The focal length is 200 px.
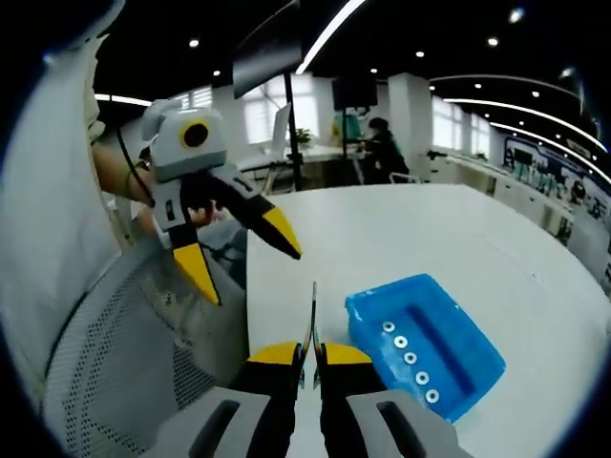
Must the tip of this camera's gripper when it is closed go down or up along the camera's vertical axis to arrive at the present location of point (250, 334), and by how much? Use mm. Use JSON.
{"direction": "down", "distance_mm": 52}

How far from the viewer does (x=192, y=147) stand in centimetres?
14.0

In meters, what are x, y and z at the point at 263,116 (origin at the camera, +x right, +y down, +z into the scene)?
(-0.892, -2.567, 3.435)

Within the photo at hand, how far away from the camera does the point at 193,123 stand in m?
0.125

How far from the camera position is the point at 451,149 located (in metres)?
3.862

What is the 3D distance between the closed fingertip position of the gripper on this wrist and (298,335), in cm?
11.3

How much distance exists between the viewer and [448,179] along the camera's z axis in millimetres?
2371

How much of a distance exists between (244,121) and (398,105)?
3047 mm

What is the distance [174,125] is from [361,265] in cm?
32.7

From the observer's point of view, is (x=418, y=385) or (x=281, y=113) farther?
(x=281, y=113)

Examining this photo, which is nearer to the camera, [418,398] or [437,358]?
[418,398]

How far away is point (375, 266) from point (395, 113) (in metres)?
4.056

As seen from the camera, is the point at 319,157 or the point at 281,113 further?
the point at 319,157

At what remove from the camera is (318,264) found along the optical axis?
0.348 metres

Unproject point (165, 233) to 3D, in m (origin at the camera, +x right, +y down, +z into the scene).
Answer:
(-0.115, -0.009, 0.134)

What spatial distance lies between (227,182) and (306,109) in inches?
168.11

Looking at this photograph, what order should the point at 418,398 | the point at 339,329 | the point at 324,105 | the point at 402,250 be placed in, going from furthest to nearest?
the point at 324,105, the point at 402,250, the point at 339,329, the point at 418,398

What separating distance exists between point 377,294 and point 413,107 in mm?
3971

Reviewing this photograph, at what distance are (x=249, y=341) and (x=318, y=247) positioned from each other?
22.7 centimetres

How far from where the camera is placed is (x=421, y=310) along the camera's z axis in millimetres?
225

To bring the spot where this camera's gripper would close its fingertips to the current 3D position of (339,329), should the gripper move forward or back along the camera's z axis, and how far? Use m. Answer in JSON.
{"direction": "forward", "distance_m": 0.105}

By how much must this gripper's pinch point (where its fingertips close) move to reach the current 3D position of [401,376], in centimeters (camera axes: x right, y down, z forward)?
(9.4, 7.8, 3.7)

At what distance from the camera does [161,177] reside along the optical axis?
0.139 metres

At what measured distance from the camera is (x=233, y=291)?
27.6 centimetres

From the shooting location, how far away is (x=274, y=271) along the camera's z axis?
1.106ft

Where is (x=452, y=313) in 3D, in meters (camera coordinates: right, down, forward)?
(0.162, 0.078, 0.174)

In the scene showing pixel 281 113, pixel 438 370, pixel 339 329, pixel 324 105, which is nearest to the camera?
pixel 438 370
